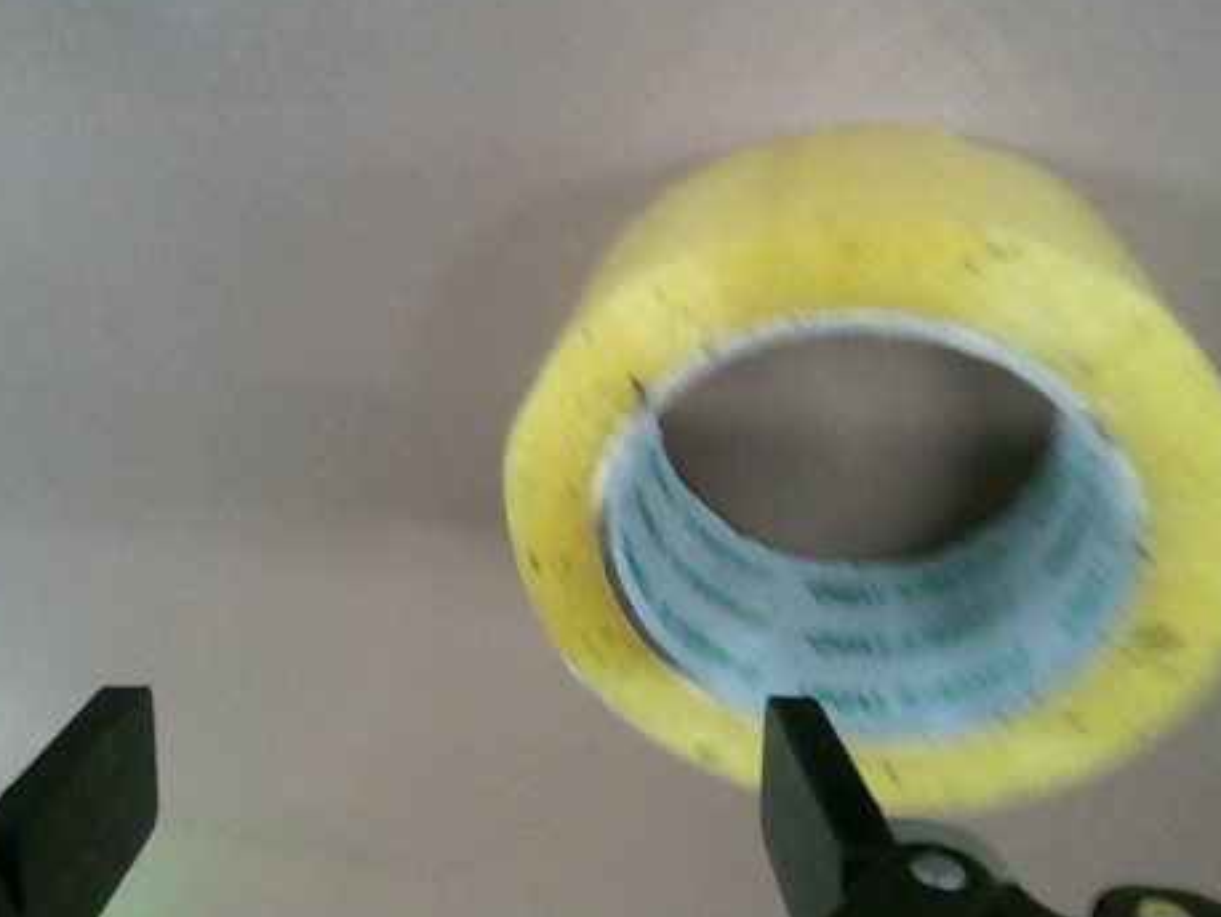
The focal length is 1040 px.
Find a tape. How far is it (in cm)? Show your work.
Position in the image: (987, 670)
Endpoints: (597, 693), (1153, 288)
Size in the image = √((1153 - 597)² + (693 - 288)²) = 688 px
Real size ≈ 10.5 cm
Distance = focal length · real size / size in the image = 1040 · 10.5 / 688 = 15.9 cm
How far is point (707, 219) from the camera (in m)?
0.15
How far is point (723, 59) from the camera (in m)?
0.17
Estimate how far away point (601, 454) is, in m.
0.16
